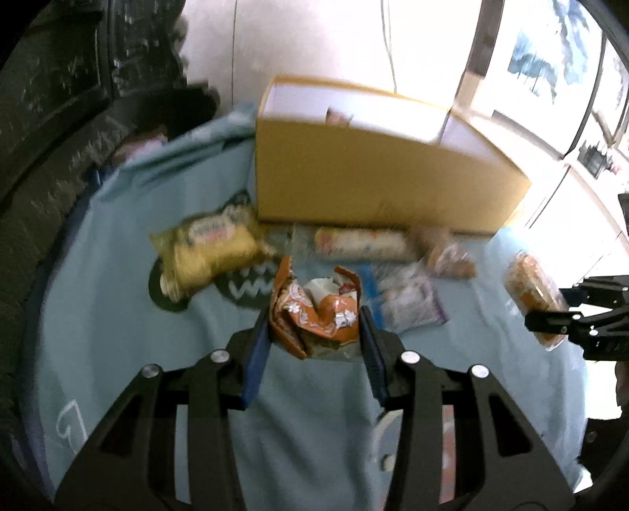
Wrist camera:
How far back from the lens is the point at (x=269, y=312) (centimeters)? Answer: Looks like 10.4 cm.
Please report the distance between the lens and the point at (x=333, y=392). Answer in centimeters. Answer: It's about 15.2 cm away.
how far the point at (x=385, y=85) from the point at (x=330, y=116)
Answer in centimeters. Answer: Estimated: 21.3 cm.
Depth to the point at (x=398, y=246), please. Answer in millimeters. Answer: It's 227 mm away.
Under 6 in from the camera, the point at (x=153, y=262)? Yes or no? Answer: No.
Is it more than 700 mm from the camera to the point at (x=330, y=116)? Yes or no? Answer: No.
